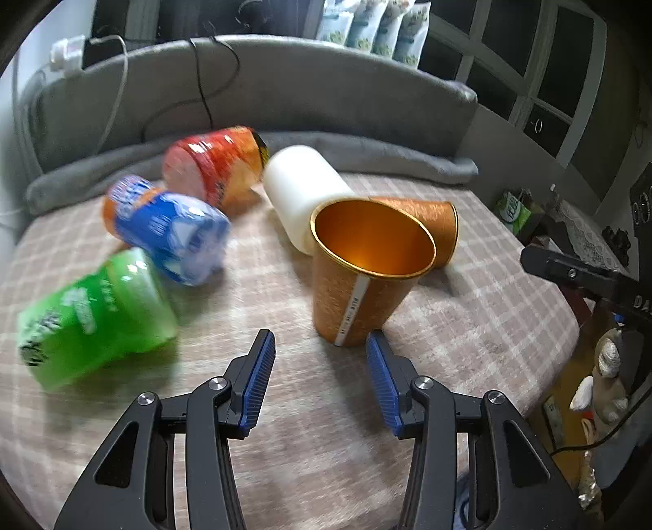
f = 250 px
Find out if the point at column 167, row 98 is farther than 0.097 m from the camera yes
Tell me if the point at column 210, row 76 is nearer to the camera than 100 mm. no
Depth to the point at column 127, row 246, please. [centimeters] approximately 19.6 cm
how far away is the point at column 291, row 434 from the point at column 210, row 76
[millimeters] approximately 393 mm
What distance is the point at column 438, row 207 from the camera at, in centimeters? approximately 21.3 cm
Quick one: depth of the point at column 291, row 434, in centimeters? approximately 12.7 cm
